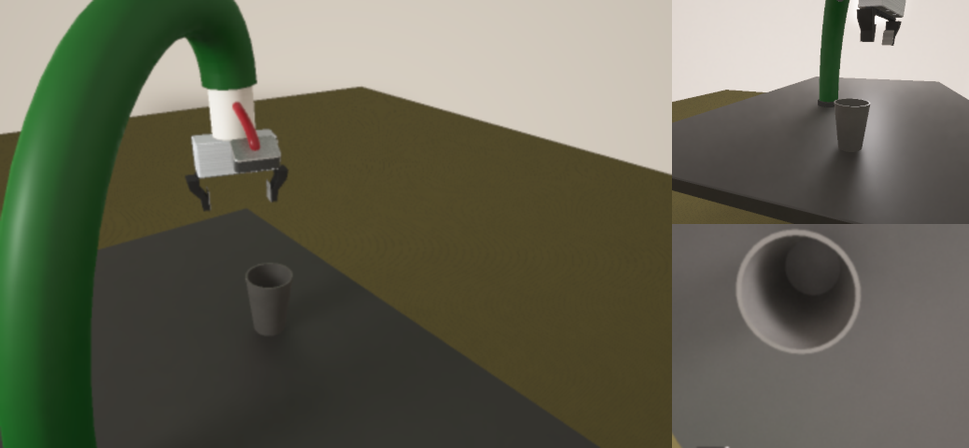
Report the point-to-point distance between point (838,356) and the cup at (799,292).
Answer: 7.3cm
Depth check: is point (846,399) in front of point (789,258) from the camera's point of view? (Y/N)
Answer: N
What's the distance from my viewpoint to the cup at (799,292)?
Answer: 32.6cm
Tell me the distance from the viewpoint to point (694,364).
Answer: 36.6cm
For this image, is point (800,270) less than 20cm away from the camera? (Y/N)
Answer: N
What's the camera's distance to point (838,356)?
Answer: 35.1cm
